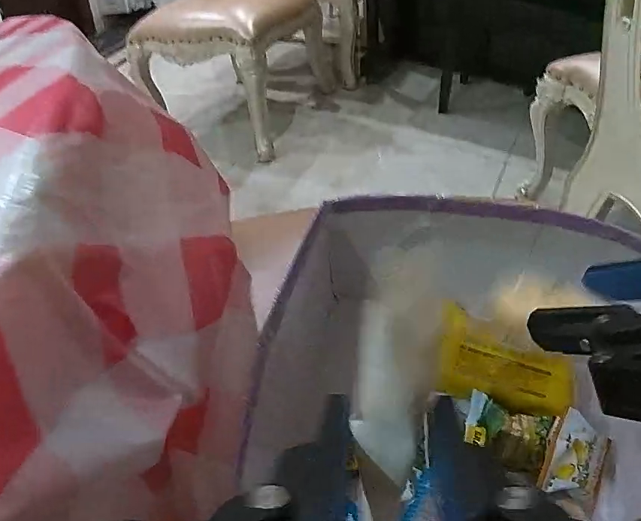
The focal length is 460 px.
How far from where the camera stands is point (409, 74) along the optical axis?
5.964 ft

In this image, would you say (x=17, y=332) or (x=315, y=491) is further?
(x=17, y=332)

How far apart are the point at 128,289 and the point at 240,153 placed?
1.345 m

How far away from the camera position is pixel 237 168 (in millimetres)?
1443

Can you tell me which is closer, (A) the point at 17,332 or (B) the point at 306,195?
(A) the point at 17,332

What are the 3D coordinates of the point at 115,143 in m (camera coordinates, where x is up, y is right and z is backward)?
(0.060, -0.107, -0.217)

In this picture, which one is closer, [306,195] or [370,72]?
[306,195]

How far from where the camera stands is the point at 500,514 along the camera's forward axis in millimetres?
66

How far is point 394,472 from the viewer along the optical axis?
28.4 cm

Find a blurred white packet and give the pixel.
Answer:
(385, 393)

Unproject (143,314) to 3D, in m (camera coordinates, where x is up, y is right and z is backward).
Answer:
(-0.026, -0.091, -0.225)

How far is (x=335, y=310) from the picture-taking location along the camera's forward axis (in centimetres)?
37.6

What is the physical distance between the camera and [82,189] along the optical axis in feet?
0.587

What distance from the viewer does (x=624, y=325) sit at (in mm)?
118

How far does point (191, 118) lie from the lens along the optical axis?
171.6cm

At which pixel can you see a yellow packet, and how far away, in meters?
(503, 362), 0.304 meters

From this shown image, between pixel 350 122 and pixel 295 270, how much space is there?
1.382 m

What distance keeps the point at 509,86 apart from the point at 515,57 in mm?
193

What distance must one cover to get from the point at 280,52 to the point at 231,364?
2.101m
